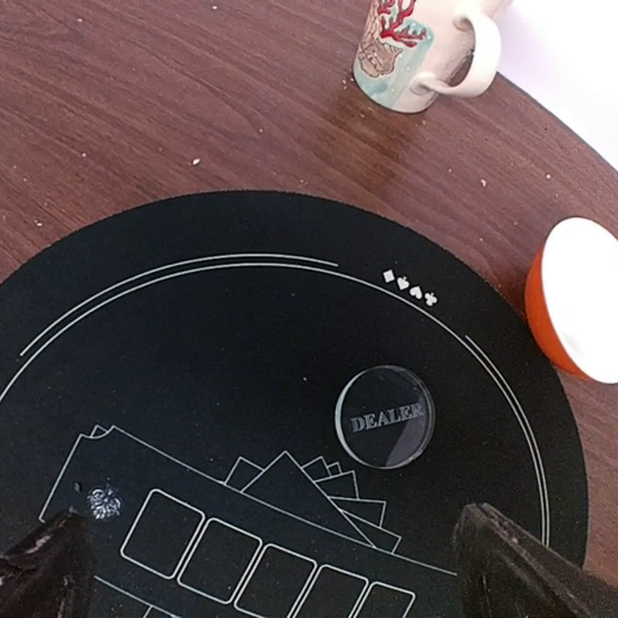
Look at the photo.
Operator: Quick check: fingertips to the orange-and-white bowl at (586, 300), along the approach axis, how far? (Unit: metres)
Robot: roughly 0.181 m
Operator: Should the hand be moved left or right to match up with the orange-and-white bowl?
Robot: right
